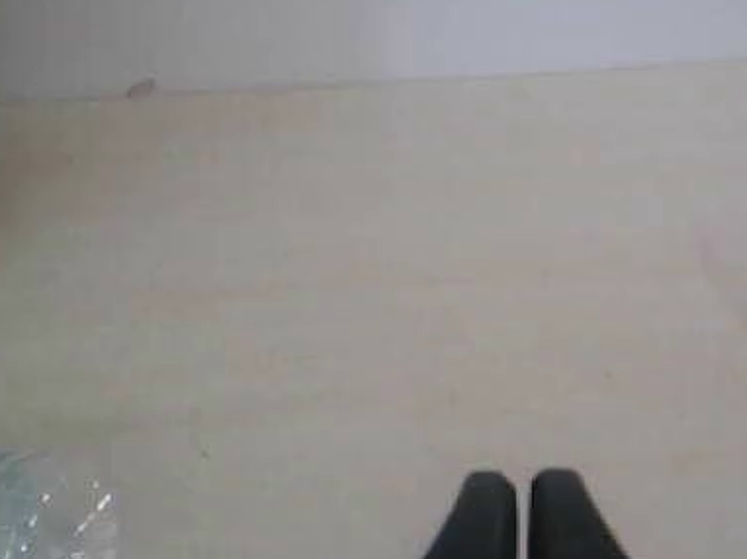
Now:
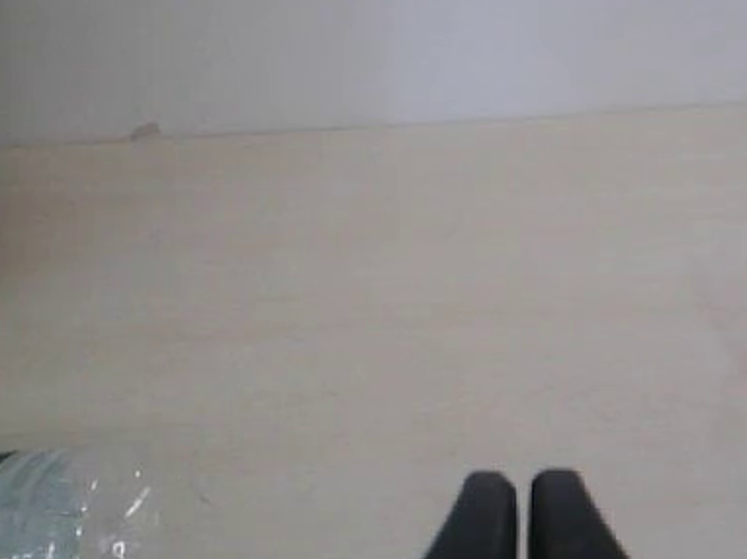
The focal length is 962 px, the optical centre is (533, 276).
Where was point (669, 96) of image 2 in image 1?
[673, 53]
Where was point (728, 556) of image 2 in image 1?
[726, 513]
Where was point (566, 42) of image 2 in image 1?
out of view
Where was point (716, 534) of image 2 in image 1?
[714, 492]
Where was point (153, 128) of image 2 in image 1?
[149, 84]
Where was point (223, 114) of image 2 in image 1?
[220, 70]
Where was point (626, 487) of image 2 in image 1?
[625, 445]
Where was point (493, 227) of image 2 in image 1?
[493, 185]
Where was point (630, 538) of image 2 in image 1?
[628, 495]
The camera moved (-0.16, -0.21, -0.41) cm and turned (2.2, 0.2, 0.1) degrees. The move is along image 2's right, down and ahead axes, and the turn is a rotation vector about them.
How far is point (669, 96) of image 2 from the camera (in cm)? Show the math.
Match in image 1: (673, 53)
Lens distortion: small
Without the rotation = (673, 53) rotated by (-2.2, -0.2, -0.1) degrees = (668, 91)
Parallax in y = 91 - 96 = -5 px, too small to triangulate
Depth by eye ≈ 67.1 cm
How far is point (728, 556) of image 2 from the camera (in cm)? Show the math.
Match in image 1: (726, 513)
Lens distortion: small
Without the rotation = (726, 513) rotated by (-2.2, -0.2, -0.1) degrees = (725, 552)
Parallax in y = 552 - 556 = -4 px, too small to triangulate
Depth by eye ≈ 33.9 cm
